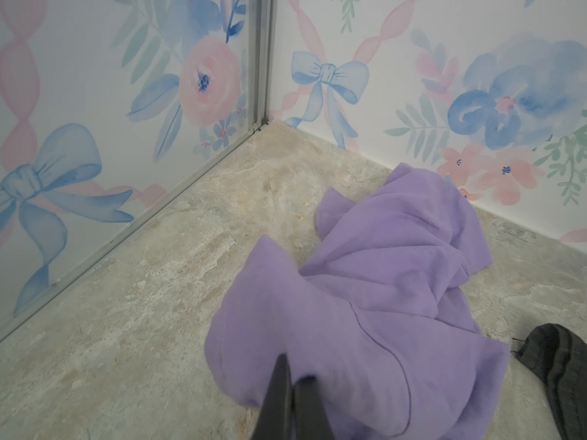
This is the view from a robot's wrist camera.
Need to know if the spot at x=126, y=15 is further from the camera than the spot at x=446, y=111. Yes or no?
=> No
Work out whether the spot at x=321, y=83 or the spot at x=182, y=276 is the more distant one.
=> The spot at x=321, y=83
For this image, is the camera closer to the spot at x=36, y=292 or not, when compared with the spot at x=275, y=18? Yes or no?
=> Yes
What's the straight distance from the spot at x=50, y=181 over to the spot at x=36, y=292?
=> About 12.2 cm
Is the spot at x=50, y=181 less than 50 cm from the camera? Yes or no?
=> Yes
